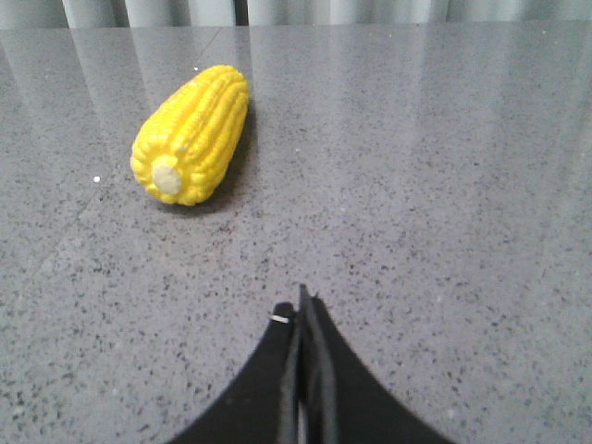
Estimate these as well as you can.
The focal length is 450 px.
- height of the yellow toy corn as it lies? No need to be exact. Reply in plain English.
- I'd say 5 centimetres.
